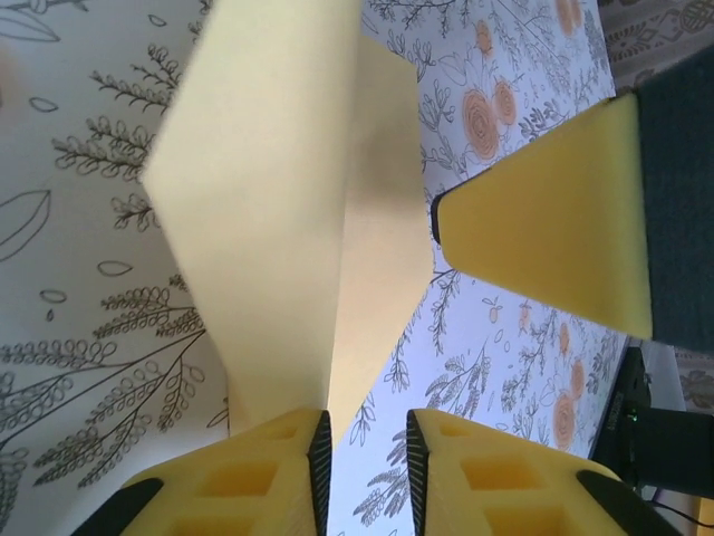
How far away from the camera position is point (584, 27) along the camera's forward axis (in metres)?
0.411

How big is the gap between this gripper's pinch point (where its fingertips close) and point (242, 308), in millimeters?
46

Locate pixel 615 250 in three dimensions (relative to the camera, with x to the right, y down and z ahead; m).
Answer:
(0.037, -0.003, 0.063)

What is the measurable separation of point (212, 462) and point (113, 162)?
0.072 m

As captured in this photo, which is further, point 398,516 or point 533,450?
point 398,516

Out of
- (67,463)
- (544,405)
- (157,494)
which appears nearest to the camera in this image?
(157,494)

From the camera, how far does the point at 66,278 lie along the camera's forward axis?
92mm

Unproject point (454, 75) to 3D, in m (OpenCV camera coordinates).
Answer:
(0.048, -0.098, 0.220)

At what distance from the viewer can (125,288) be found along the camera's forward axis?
100 mm

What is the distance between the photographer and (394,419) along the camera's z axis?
16.5cm

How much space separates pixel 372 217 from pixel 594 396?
281 millimetres

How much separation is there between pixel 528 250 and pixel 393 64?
0.138 m

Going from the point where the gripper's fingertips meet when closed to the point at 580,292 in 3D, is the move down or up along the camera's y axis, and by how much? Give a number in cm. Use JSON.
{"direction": "up", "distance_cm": 3.1}

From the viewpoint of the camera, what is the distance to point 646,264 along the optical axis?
62mm

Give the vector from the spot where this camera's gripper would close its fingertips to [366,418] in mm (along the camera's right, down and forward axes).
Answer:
(0, 19, 61)

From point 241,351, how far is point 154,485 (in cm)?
5.4

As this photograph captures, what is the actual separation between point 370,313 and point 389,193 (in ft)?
0.160

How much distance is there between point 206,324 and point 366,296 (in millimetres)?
62

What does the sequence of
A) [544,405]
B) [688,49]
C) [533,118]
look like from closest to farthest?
[544,405]
[533,118]
[688,49]

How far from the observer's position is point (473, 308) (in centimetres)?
21.5

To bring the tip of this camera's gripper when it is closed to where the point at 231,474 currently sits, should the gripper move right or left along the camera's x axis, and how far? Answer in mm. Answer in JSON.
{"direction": "left", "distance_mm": 23}

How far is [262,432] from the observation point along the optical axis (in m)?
0.079

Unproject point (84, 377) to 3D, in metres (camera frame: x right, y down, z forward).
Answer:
(-0.059, 0.023, 0.093)

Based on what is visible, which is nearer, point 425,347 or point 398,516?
point 398,516

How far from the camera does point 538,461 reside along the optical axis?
6.8 centimetres

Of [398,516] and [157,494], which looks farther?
[398,516]

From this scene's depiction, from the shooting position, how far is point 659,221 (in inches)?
2.37
